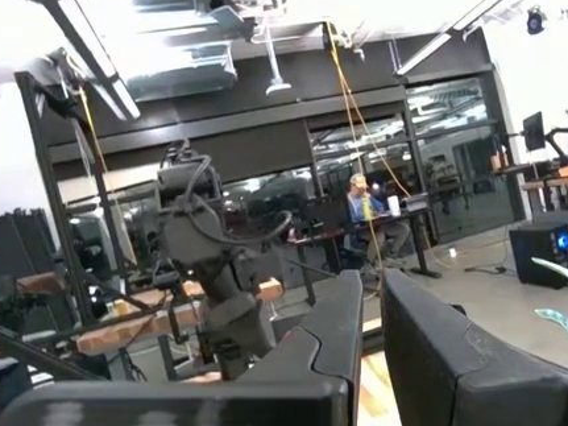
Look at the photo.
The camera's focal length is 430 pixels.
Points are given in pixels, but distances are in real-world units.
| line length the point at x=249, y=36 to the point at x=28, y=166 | 2.44 meters |
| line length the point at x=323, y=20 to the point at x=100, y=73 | 2.44 meters |
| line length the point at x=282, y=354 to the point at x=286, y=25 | 5.00 meters |
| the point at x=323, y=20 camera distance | 4.65 meters |
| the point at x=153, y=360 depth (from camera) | 2.96 meters |
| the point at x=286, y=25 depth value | 4.64 meters |
